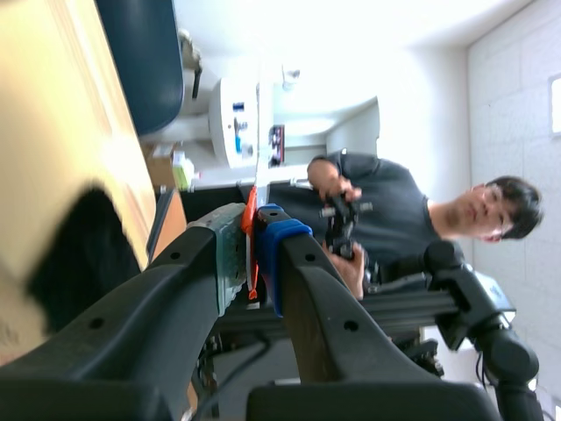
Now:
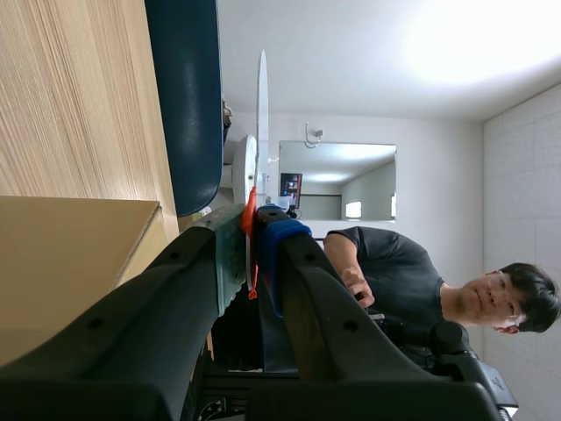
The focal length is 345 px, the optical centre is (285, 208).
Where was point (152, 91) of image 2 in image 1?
out of view
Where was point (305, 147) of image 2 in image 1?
[283, 91]
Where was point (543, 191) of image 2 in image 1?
[530, 112]
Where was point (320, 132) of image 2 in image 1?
[297, 72]
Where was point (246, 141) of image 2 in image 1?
[220, 85]
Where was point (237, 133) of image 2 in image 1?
[210, 79]
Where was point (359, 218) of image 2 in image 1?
hidden
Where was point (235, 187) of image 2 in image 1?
[214, 138]
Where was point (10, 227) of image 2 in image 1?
out of view
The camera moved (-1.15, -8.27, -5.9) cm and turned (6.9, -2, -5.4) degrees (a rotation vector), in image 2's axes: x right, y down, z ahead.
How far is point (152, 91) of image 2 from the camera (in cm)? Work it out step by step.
Match in image 1: out of view, so can't triangulate
Depth: about 46.3 cm
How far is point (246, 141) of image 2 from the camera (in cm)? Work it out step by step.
Match in image 1: (220, 85)
Lens distortion: small
Without the rotation = (220, 85) rotated by (-6.9, 2, 5.4) degrees = (244, 126)
Disparity in y = 126 - 141 = -15 px
Pixels from centre = 126 - 208 = -82 px
Depth = (focal length * move down - pixels from centre * move ahead) / disparity = (345 * (-8.27) - (-82) * (-5.9)) / (-15) = (-2853.15 - 483.8) / (-15) = -3336.95 / (-15) = 222.5 cm
